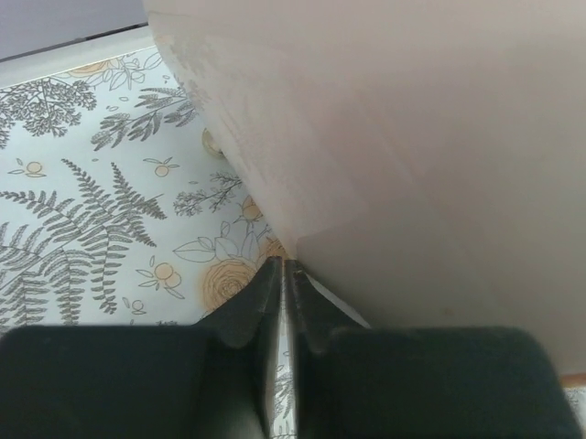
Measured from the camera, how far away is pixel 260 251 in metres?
0.24

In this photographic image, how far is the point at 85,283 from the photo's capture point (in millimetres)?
206

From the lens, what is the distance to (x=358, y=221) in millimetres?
106

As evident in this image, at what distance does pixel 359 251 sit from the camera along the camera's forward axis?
0.361 ft

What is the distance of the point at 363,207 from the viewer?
10.3 cm

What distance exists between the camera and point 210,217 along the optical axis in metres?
0.24

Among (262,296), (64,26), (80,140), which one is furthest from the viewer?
(64,26)

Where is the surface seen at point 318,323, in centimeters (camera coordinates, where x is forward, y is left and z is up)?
(8.2, -0.7, -2.3)

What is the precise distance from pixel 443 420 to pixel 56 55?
307 mm

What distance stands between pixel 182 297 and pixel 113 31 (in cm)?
20.7

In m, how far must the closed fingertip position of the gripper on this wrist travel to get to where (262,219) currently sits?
0.10

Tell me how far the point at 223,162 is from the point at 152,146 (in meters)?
0.05

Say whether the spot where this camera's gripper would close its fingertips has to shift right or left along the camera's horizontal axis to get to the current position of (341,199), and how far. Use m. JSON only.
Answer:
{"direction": "right", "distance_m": 0.018}

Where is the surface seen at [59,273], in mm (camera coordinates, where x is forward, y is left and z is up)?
(203, 129, -29)

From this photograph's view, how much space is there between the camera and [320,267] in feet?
0.42

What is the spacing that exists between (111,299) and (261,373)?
6.86 inches

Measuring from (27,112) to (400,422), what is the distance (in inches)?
10.68

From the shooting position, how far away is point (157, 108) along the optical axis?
9.75 inches

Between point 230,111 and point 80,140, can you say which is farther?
point 80,140

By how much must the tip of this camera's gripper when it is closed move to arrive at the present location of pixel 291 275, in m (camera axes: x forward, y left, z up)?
(-0.028, -0.003, 0.000)

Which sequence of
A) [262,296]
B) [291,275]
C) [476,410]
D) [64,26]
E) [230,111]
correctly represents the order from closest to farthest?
1. [476,410]
2. [262,296]
3. [291,275]
4. [230,111]
5. [64,26]

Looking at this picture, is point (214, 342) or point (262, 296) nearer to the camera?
point (214, 342)

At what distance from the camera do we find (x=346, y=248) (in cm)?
11.4

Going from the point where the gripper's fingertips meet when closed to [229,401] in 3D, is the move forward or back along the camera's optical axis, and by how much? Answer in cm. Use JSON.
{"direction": "back", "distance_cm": 9.9}

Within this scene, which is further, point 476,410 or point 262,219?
point 262,219

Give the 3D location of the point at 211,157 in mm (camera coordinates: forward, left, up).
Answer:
(250, 51, 45)

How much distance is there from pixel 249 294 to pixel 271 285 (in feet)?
0.04
